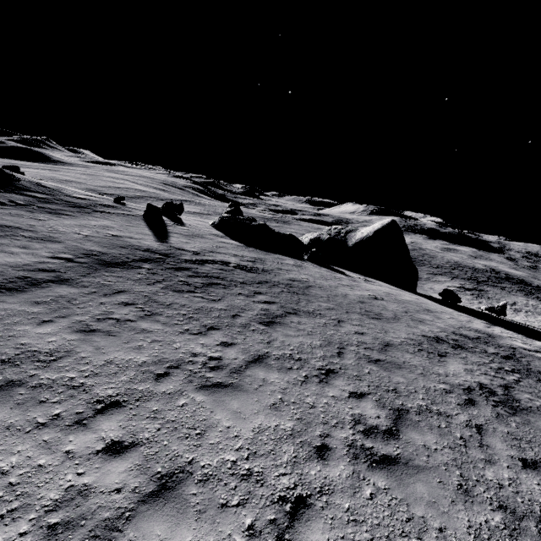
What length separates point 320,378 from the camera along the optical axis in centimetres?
798

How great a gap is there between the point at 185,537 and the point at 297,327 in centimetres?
740

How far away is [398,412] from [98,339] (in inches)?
334

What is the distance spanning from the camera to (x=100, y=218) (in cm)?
1981

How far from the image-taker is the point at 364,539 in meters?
4.27

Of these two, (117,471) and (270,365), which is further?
(270,365)

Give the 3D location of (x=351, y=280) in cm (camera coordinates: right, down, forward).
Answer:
(592, 71, 1983)

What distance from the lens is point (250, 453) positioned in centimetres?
527

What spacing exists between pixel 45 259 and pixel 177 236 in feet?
29.3

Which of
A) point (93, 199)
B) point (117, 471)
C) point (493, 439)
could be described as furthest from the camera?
point (93, 199)

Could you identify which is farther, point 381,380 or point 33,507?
point 381,380

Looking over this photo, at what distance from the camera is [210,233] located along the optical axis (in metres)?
24.0

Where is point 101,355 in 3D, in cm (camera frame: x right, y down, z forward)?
(-438, 220, 702)

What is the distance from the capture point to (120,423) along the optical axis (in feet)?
17.4

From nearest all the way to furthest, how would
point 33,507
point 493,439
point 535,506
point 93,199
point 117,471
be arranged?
1. point 33,507
2. point 117,471
3. point 535,506
4. point 493,439
5. point 93,199

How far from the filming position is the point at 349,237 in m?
30.1

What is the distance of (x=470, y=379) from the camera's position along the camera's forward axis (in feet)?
31.6

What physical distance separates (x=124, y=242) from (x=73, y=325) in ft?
30.7

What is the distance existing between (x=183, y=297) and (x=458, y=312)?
778 inches

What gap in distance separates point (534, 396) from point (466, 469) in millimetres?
6028

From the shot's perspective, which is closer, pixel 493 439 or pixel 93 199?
pixel 493 439

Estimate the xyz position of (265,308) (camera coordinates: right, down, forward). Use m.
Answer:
(-0.24, 1.64, 11.80)

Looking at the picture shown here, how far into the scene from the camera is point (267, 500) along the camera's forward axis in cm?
453
